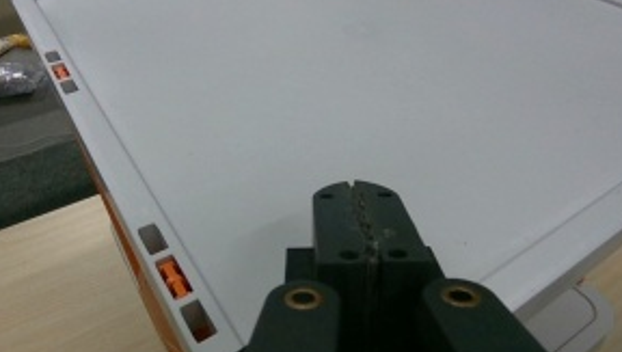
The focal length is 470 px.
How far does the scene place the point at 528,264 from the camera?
0.089 metres

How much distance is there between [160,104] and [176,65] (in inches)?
1.05

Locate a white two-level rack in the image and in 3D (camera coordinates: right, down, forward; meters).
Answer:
(374,61), at (0.024, -0.044, 0.181)

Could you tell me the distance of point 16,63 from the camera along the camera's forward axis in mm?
1768

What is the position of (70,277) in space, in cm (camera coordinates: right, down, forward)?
(-16.1, 6.8, 31.3)

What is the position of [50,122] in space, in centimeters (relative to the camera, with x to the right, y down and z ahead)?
(-83.2, -17.2, 150.6)

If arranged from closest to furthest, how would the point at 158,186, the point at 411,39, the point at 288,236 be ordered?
the point at 288,236
the point at 158,186
the point at 411,39

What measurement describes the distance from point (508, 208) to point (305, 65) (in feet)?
0.302

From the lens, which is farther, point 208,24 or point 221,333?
point 208,24

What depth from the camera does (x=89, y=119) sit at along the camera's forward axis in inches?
5.88

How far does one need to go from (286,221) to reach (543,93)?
113 mm

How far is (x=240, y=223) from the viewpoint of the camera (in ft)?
0.330

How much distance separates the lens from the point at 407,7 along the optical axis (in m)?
0.217

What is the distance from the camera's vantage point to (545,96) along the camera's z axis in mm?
161

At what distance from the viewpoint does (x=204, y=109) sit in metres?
0.156

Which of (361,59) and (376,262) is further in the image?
(361,59)

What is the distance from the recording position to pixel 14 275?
313 millimetres

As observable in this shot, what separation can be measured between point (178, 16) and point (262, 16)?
37mm
